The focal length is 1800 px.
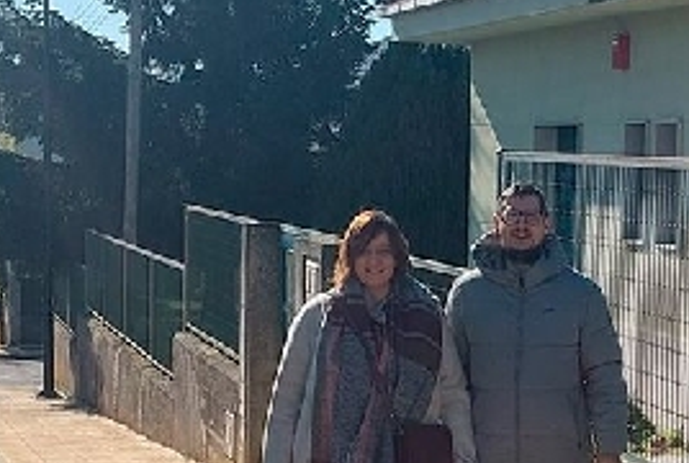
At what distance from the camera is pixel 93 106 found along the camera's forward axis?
36.1 m

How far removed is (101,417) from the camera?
22.6 m

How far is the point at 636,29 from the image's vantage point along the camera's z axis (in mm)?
13645

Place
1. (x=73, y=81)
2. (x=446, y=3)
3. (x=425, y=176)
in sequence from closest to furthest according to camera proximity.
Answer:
(x=446, y=3) → (x=425, y=176) → (x=73, y=81)

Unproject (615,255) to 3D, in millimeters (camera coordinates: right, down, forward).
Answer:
(996, 89, 6581)

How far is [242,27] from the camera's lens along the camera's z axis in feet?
123

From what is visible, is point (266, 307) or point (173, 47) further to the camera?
point (173, 47)

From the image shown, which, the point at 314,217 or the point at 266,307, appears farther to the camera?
the point at 314,217

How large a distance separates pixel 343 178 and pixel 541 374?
85.5 ft

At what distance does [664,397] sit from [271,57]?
31.7 metres

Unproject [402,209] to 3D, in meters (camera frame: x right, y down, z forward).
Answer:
(0.96, -0.36, 29.81)

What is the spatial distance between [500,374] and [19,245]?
33009 millimetres

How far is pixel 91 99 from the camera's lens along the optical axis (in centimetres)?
3615

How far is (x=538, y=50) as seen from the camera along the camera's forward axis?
15508 mm

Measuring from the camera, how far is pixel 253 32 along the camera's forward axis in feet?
123

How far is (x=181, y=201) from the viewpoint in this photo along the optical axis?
3634 centimetres

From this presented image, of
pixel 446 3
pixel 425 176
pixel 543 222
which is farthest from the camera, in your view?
pixel 425 176

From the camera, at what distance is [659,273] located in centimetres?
620

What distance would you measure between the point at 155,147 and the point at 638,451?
99.4ft

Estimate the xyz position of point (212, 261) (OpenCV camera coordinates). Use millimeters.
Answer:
(-1132, 255, 15582)

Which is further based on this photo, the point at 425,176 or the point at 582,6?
the point at 425,176

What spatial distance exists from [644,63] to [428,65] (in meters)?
17.1

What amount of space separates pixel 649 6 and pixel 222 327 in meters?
4.49
